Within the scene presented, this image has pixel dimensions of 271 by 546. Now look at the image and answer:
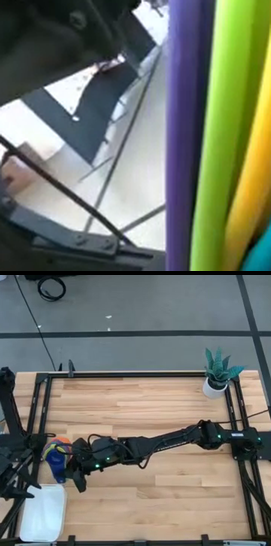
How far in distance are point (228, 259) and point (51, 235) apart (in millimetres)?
272

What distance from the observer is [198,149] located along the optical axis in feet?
0.22

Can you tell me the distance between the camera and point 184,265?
0.234 ft

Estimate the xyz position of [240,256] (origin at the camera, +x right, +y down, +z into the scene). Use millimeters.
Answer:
(16, 18, 69)

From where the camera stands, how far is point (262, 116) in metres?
0.06

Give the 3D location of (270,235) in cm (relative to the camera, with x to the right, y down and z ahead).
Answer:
(1.9, 1.4, 6.6)

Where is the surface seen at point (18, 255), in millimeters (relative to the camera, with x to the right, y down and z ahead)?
(-77, 80, 321)

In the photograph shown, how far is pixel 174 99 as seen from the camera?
0.06 meters

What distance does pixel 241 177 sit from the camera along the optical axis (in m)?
0.07

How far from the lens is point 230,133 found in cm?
6.2

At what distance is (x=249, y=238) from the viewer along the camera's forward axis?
68 millimetres

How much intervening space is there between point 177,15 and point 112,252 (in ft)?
0.94

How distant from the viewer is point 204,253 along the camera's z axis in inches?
2.69

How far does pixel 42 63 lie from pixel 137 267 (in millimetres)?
202

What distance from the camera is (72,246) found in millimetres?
324
